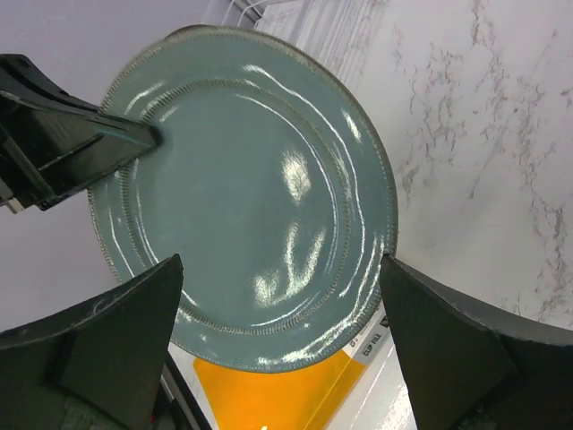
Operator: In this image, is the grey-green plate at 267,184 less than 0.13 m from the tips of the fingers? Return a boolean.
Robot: true
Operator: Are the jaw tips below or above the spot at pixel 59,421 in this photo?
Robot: above
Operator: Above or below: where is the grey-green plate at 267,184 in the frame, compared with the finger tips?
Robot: above
